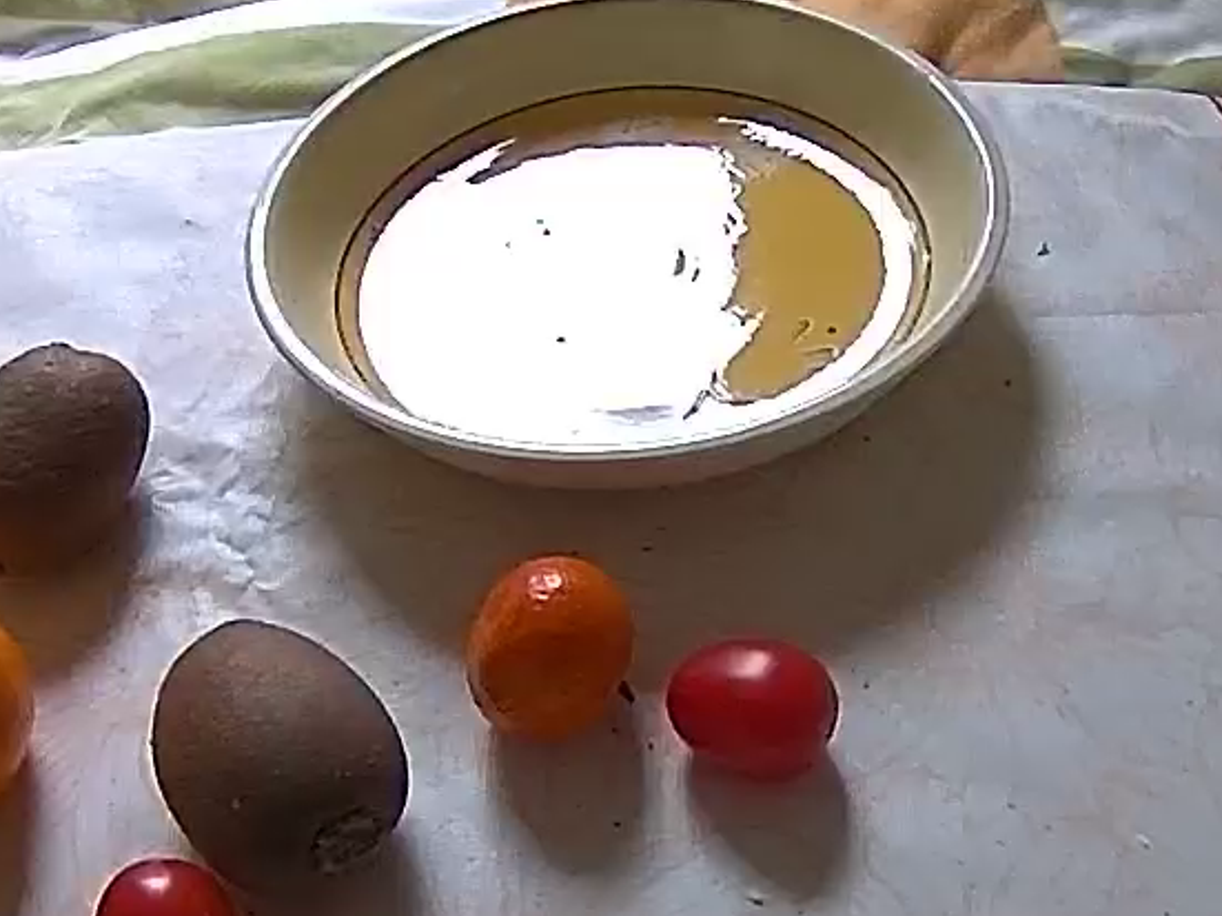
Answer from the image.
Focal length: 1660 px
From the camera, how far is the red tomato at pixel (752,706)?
The red tomato at pixel (752,706) sits about 33.4 centimetres away.
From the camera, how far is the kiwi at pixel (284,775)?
The kiwi at pixel (284,775) sits about 31.6 centimetres away.
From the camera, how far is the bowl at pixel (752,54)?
The bowl at pixel (752,54) sits about 47.2 centimetres away.
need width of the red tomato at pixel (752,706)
About 3.5 centimetres.
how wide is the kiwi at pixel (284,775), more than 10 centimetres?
No
